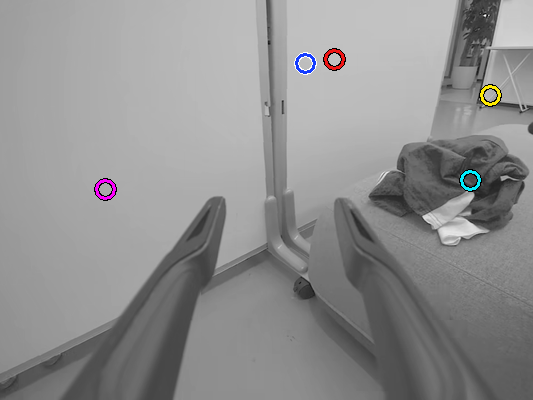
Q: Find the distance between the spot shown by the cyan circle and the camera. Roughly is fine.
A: 39 centimeters
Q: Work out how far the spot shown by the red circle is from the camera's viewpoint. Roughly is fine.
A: 73 centimeters
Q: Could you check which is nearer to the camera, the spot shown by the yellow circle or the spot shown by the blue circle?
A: The spot shown by the blue circle
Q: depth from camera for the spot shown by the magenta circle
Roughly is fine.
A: 50 centimeters
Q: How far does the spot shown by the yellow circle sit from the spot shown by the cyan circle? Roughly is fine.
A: 349 centimeters
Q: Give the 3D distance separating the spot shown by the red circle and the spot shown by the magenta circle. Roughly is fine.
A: 65 centimeters
